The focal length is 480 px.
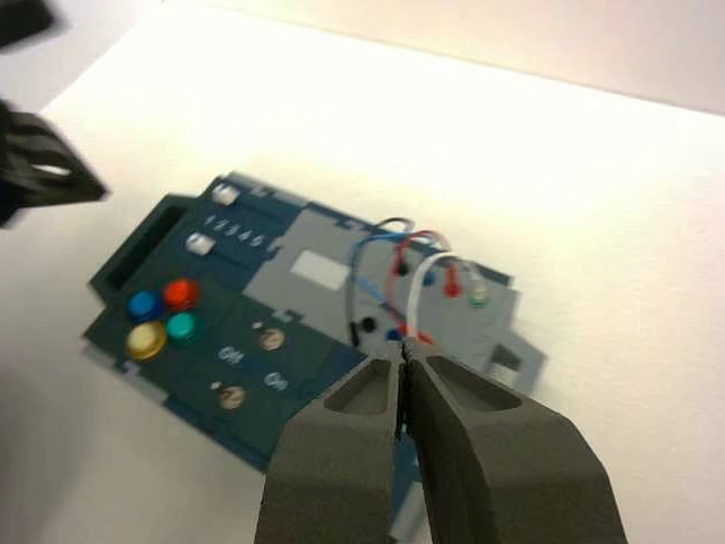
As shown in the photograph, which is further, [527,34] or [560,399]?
[527,34]

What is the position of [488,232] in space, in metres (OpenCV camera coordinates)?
(0.133, -0.041, 0.503)

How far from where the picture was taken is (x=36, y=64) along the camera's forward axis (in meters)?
0.729

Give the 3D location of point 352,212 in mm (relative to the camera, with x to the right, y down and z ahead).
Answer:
(-10, -67, 548)

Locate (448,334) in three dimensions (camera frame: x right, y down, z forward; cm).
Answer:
(6.5, 4.8, 36.6)

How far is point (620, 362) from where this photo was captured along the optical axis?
41.2 cm

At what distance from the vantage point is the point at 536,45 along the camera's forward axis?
58.5 centimetres

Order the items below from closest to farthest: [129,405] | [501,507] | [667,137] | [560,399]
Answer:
[501,507] → [560,399] → [129,405] → [667,137]

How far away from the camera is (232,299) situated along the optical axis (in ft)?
1.359

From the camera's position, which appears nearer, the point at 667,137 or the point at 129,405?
the point at 129,405

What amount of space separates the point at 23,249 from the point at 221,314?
363 millimetres

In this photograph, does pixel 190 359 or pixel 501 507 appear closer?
pixel 501 507

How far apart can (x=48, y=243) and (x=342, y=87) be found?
0.429 meters

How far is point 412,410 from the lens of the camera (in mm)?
123

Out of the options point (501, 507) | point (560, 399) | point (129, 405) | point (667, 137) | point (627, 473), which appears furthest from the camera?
point (667, 137)

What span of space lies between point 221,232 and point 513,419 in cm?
40.7

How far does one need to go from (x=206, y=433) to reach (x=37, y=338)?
0.295m

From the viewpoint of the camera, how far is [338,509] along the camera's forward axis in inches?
2.72

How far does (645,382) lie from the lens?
0.399 m

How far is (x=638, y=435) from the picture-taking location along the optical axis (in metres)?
0.380

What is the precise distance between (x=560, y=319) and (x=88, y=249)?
21.16 inches

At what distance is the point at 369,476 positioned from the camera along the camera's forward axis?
70 millimetres

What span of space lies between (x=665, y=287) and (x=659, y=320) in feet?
0.117
